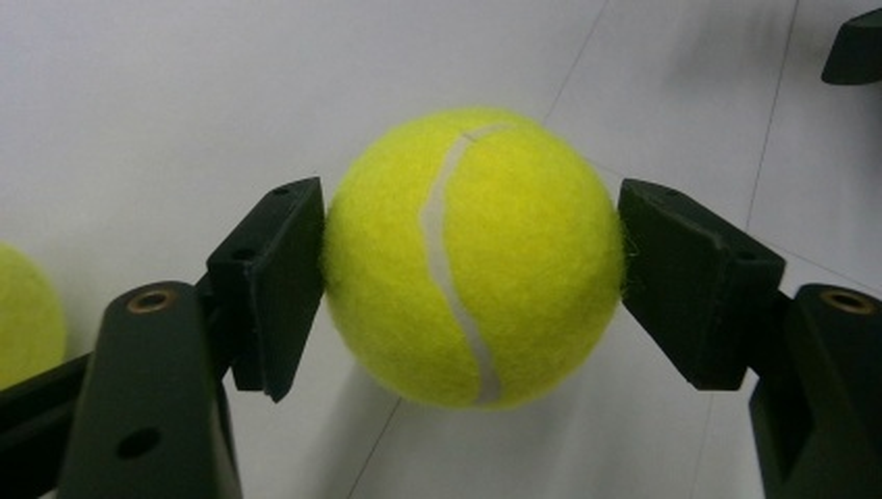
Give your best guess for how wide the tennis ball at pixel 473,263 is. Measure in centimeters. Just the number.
6.7
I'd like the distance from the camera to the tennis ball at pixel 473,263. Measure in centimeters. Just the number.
8.6
